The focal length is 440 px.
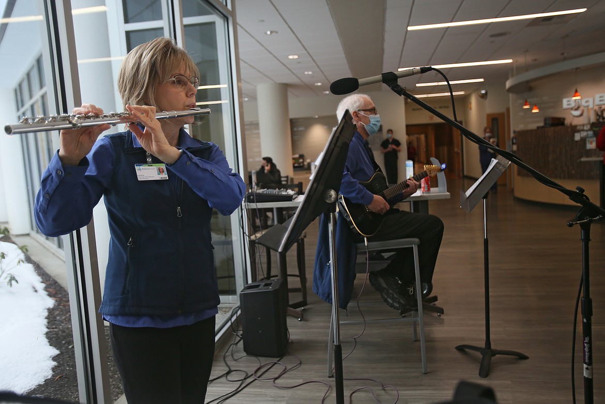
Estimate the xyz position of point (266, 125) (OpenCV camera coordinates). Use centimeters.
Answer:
(-92, -197, 1130)

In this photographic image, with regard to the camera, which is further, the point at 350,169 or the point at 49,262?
the point at 350,169

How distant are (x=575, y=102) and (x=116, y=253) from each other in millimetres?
10712

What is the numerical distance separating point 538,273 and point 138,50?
4.23 meters

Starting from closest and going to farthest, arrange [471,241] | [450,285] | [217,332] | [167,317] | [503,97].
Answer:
[167,317] < [217,332] < [450,285] < [471,241] < [503,97]

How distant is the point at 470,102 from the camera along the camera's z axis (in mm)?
16797

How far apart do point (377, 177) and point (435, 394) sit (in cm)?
141

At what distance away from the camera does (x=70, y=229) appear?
44.7 inches

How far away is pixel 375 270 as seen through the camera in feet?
9.88

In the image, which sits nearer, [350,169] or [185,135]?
[185,135]

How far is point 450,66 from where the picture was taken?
10414 mm

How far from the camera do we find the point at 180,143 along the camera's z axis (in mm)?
1327

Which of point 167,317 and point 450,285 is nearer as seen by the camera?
point 167,317

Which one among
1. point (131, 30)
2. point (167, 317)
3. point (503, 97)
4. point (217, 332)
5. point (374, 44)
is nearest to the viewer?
point (167, 317)

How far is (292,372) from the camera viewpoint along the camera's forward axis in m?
2.61

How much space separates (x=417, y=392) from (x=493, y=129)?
45.1ft

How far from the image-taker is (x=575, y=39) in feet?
27.4

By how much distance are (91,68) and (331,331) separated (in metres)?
1.83

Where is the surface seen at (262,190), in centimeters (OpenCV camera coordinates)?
(-36, -11, 398)

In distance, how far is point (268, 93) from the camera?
1129 cm

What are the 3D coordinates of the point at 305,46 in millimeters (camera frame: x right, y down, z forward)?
(49, -2642, 7496)

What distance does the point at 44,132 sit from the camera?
176 cm

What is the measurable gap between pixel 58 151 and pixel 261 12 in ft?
16.3
